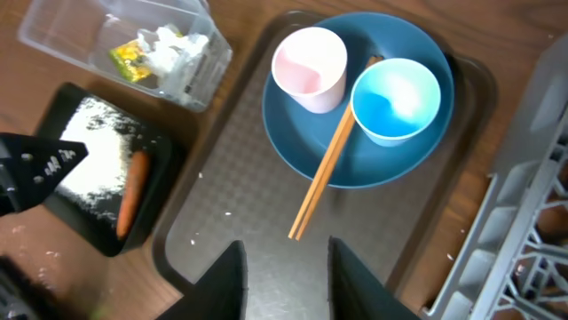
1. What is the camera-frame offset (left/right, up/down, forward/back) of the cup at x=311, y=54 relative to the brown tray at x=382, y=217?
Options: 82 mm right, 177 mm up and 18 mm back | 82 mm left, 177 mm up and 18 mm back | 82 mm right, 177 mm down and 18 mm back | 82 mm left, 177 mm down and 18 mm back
82 mm left, 177 mm up and 18 mm back
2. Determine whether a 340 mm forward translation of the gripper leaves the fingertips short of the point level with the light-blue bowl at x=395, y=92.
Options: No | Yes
No
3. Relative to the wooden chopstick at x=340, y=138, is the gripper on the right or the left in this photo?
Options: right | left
left
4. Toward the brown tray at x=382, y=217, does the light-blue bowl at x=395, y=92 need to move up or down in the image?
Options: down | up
down
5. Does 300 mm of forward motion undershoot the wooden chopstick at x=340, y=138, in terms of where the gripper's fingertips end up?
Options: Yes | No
No
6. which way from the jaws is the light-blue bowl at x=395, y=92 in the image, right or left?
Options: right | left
right
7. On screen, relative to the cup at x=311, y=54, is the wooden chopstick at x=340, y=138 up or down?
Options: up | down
down
